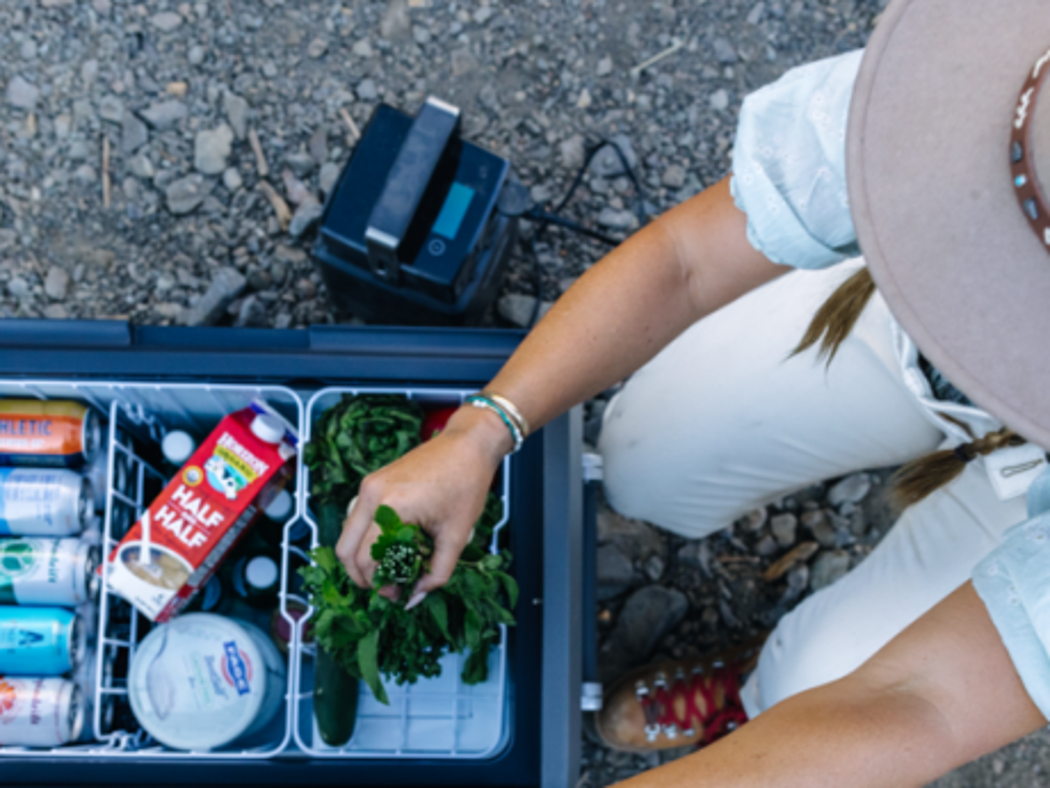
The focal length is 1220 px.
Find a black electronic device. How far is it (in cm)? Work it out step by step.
Pixel: (418, 222)
Endpoints: (393, 323), (450, 106)
Size in the image = √((450 − 393)² + (323 − 106)²) = 224 px
Real size ≈ 23.1 cm
Depth = focal length × real size ÷ size in the image = 1220 × 23.1 ÷ 224 = 125.8 cm
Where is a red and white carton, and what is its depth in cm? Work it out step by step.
Pixel: (204, 512)
Endpoints: (128, 601), (279, 416)
Size in the image = √((279 − 128)² + (601 − 416)²) = 239 px
Real size ≈ 19.3 cm
Depth = focal length × real size ÷ size in the image = 1220 × 19.3 ÷ 239 = 98.5 cm
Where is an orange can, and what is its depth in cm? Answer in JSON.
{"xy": [7, 711], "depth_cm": 96.9}
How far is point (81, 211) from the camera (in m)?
1.462
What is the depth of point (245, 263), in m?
1.457
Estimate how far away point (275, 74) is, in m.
1.485
